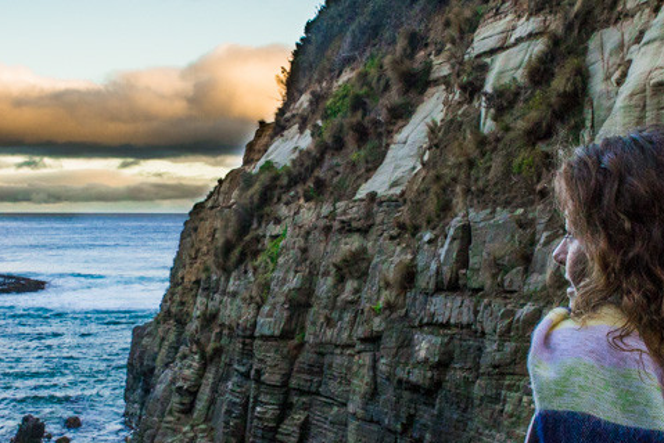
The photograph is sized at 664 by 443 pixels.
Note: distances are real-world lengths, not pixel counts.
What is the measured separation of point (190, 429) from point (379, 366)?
20.9 feet

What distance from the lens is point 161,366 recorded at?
2204cm

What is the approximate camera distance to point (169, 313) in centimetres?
2397

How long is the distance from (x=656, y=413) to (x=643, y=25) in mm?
8813

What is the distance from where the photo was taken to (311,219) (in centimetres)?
1466

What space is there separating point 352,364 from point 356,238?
2.13 meters

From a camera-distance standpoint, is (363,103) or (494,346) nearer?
(494,346)

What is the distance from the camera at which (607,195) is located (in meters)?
1.99

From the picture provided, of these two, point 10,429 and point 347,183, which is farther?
point 10,429

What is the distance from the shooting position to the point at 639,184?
196 cm

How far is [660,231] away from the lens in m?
1.93

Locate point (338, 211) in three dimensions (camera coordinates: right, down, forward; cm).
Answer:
(9, -17, 1374)

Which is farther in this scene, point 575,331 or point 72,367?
point 72,367

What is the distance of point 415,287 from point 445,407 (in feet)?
5.91

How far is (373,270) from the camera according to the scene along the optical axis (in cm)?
1214

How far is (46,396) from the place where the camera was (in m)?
30.4

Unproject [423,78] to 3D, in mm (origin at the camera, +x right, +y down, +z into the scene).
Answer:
(1701, -2718, 15301)

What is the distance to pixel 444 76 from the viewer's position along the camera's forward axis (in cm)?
1466

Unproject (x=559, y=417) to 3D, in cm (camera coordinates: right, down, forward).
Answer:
(49, 43, 177)

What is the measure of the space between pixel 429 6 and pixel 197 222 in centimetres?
1006

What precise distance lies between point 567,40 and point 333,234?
4857 mm

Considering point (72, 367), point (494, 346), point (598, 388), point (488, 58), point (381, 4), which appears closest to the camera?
point (598, 388)

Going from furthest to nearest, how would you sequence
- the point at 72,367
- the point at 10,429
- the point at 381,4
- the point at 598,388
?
the point at 72,367
the point at 10,429
the point at 381,4
the point at 598,388
